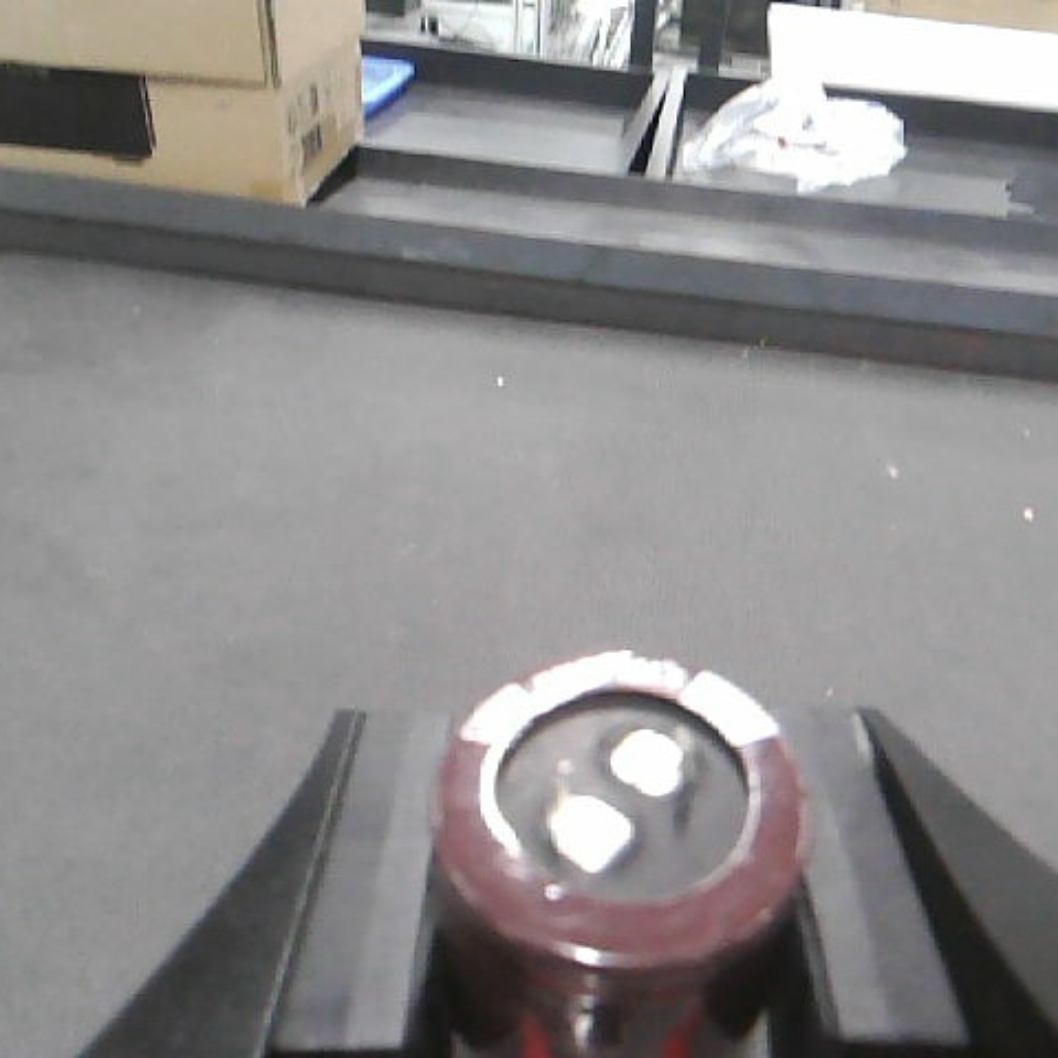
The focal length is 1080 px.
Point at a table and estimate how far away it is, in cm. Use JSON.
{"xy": [232, 505], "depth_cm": 69.1}
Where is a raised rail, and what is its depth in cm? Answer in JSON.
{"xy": [783, 274], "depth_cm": 88.3}
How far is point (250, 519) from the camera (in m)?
0.68
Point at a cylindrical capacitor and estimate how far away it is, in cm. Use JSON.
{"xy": [618, 805], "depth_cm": 8.6}
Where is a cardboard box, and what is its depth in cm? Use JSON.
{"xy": [122, 100], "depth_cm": 88.9}
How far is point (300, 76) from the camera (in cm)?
93.6
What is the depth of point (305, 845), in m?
0.09
